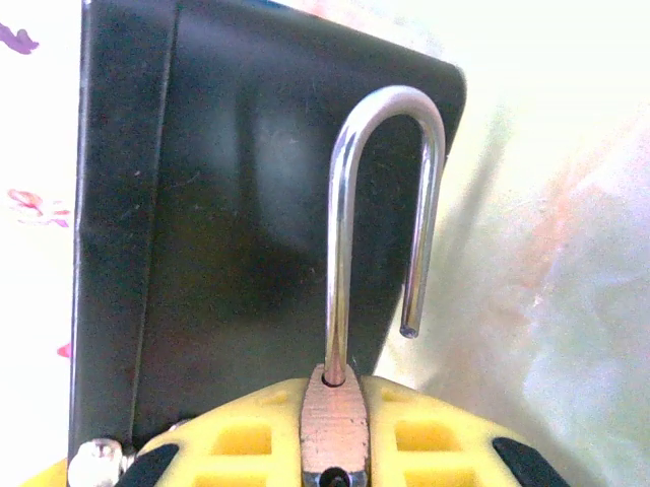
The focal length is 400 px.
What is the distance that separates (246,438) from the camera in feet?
0.237

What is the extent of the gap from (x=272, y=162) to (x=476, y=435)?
0.062 m

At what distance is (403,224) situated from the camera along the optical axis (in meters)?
0.097

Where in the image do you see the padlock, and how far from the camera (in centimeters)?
(333, 424), 7.1 centimeters

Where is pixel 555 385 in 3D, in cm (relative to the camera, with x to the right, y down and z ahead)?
(4.3, 2.7, 7.4)

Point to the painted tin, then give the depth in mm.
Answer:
(203,203), 81 mm

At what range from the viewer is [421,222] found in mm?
90

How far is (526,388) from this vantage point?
7.9cm

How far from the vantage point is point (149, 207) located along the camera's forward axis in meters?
0.078

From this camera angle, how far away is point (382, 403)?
3.03 inches

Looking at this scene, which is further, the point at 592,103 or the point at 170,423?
the point at 170,423

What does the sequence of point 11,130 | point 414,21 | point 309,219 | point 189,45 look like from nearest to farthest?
point 189,45 → point 309,219 → point 414,21 → point 11,130

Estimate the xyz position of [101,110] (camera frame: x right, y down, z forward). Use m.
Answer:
(-0.040, -0.024, 0.069)

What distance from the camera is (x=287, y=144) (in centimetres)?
7.9

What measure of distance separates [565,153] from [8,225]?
761mm

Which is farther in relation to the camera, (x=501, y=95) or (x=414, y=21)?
(x=414, y=21)

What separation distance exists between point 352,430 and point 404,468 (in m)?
0.015

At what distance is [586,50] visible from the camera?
0.243 ft

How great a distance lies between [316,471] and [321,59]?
0.073 m
